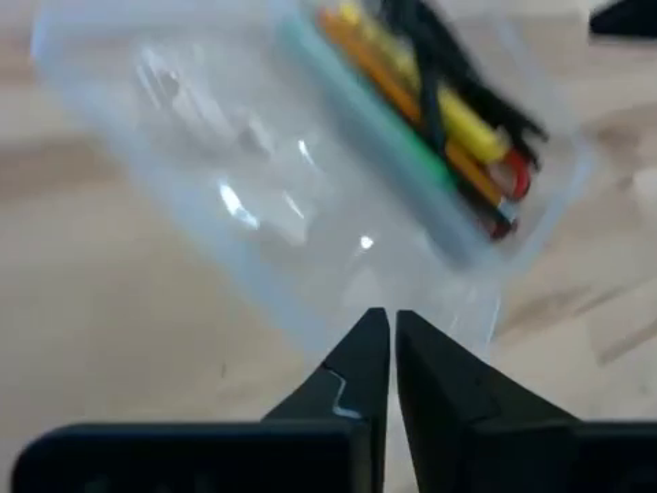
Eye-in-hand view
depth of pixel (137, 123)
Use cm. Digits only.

25.3

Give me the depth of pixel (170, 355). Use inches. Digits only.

9.3

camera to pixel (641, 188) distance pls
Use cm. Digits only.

45.1

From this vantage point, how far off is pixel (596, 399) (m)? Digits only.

0.362

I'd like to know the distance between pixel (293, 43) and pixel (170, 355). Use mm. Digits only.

216

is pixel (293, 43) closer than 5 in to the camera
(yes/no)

No

